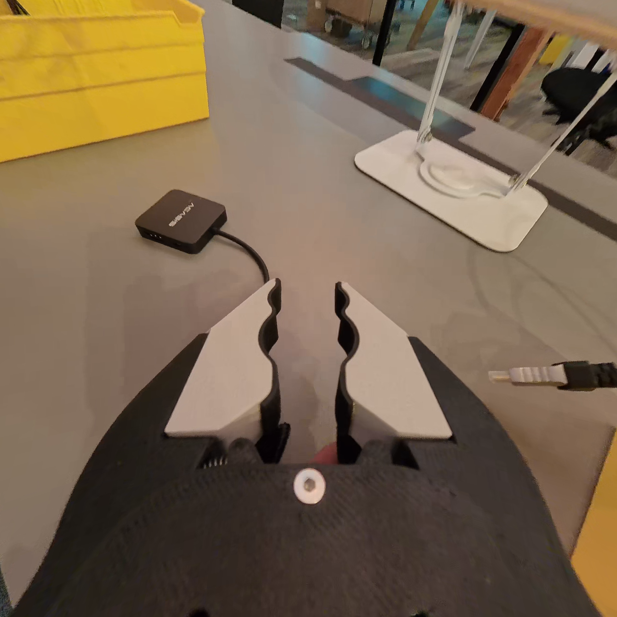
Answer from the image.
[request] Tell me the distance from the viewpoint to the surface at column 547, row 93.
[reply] ~123.0 cm.
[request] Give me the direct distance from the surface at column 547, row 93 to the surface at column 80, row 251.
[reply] ~193.3 cm.
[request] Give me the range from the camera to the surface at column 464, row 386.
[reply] ~7.5 cm.
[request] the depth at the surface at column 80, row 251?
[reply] ~21.9 cm.
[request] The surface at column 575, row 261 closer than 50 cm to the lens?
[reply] Yes.
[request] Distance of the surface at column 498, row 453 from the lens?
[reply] ~5.9 cm.
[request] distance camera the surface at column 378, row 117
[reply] ~43.2 cm.
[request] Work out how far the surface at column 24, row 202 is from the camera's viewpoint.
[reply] ~24.1 cm.
